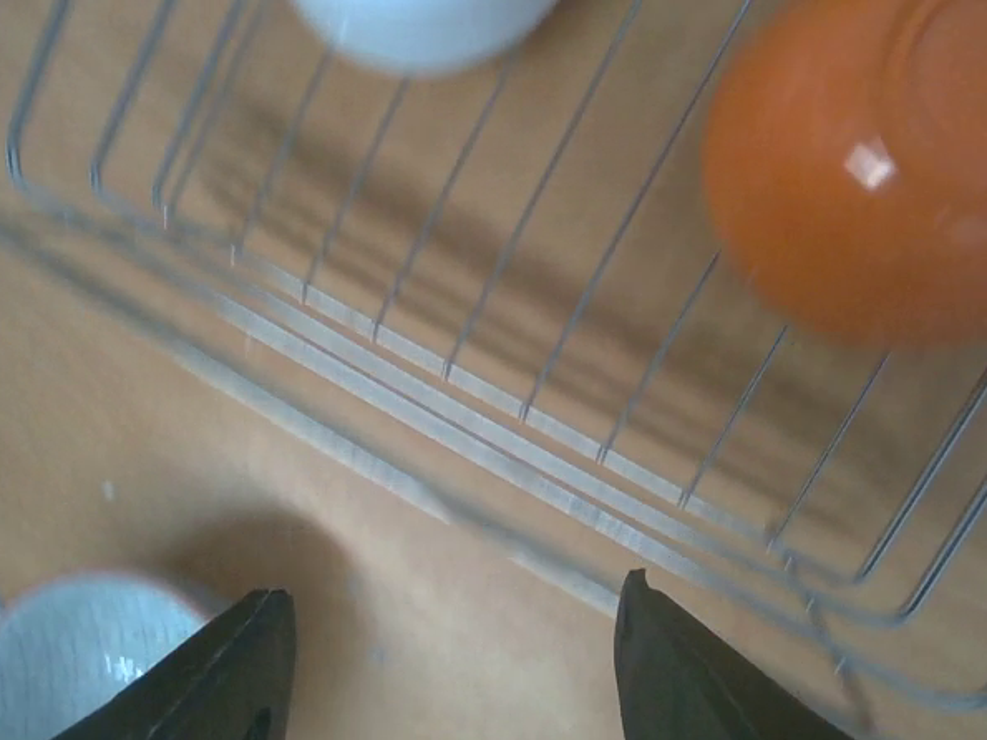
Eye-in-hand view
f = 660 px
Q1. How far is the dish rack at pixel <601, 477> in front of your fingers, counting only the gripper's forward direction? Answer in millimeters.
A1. 133

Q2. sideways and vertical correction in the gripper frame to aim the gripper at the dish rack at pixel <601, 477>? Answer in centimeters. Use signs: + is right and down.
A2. +5.3, +6.0

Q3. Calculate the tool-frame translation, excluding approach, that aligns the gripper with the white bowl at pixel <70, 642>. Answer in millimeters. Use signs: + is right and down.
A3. -148, +123

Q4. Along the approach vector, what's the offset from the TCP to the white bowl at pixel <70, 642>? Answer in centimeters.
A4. 10.9

